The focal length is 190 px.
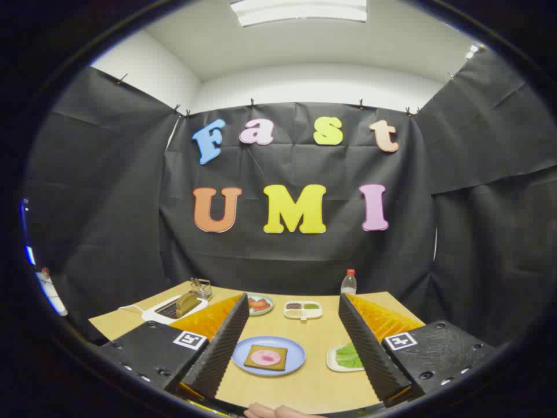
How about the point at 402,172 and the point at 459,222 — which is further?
the point at 402,172

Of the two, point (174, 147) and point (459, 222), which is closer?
point (459, 222)

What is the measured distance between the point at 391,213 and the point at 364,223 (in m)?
0.188

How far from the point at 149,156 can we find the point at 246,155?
711 mm

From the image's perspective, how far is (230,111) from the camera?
1183 millimetres

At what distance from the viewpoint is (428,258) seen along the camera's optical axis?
2.740 feet

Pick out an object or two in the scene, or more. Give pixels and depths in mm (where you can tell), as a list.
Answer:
- blue plate [241,355]
- wire rack [201,287]
- white toaster [174,309]: 383 mm
- wooden table [319,331]: 511 mm
- small white tray [333,360]
- red cap [351,272]: 634 mm

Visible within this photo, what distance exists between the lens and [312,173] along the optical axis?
41.43 inches

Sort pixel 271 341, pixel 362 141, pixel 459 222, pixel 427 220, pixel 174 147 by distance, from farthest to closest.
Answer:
1. pixel 174 147
2. pixel 362 141
3. pixel 427 220
4. pixel 459 222
5. pixel 271 341

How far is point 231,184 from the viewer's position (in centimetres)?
111.0

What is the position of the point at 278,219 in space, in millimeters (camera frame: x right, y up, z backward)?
(-2, -65, -1051)

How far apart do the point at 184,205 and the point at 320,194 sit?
0.853 m

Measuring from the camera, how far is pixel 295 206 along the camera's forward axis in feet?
3.436

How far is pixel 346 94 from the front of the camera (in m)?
1.137

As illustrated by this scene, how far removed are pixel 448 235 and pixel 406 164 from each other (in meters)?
0.584

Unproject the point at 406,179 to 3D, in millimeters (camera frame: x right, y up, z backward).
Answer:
(785, 218, -949)

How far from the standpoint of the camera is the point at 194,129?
1.196 meters

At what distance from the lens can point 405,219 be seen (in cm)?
92.2
